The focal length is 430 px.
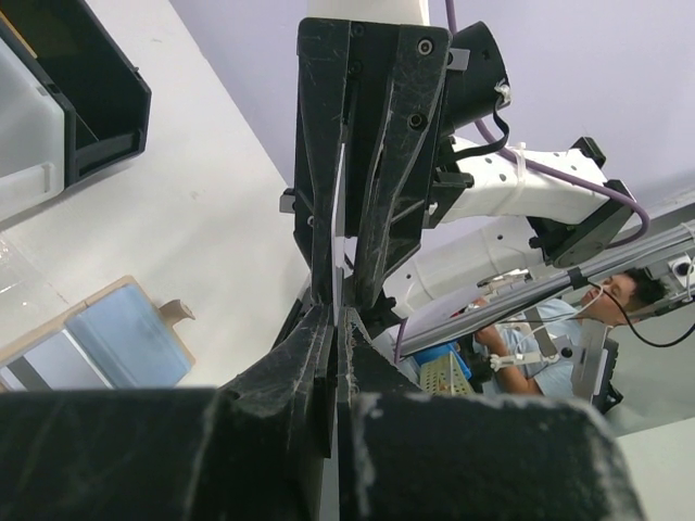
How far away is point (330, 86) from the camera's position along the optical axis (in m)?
0.169

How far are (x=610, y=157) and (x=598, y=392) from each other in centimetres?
41.9

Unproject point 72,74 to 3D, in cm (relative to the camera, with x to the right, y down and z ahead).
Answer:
(-26.3, -17.9, 39.4)

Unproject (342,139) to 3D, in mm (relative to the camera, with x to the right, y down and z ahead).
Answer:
(-4, -50, 169)

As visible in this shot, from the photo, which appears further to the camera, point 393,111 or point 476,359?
point 476,359

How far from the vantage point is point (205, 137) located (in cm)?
61.0

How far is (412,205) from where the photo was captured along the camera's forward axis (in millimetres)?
196

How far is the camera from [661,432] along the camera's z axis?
229.2 cm

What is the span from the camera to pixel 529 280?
796 millimetres

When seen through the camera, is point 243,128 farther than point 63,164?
Yes

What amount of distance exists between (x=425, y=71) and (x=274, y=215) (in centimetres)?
54.9

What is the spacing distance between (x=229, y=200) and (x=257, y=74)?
295 mm

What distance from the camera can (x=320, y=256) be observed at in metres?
0.149

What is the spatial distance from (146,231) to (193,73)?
0.359 metres

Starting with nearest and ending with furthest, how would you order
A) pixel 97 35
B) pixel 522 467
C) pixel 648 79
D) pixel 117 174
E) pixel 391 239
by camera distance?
pixel 522 467
pixel 391 239
pixel 97 35
pixel 117 174
pixel 648 79

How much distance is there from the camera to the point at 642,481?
2.125 m

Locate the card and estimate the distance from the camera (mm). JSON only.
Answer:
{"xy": [339, 216], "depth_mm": 156}

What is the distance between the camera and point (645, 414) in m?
2.502
